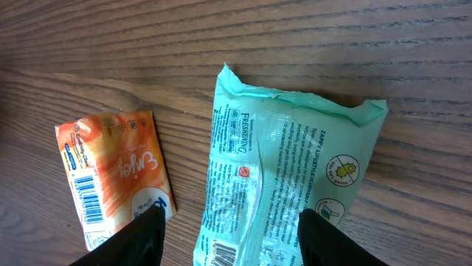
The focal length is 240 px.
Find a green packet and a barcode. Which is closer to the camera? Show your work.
Green packet: at (293, 140), depth ≈ 10.1 cm
Barcode: at (84, 184), depth ≈ 12.5 cm
Depths: 10.1 < 12.5
Answer: green packet
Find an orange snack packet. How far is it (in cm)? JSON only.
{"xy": [107, 141], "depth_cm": 13.0}
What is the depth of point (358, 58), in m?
0.11
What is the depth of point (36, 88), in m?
0.22
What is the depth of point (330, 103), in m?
0.10
